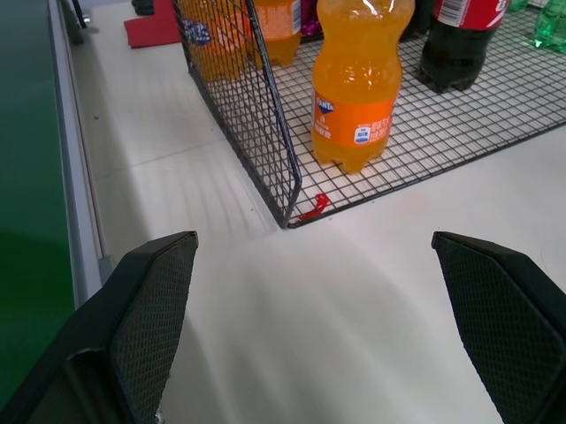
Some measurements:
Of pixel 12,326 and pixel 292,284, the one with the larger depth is pixel 292,284.
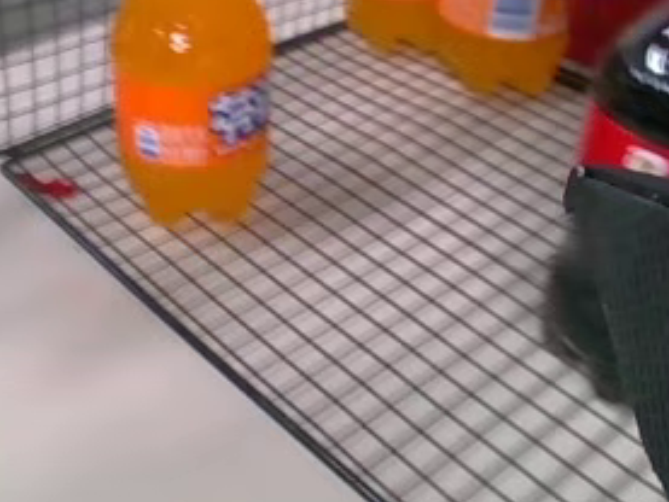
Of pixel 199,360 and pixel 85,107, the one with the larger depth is pixel 85,107.
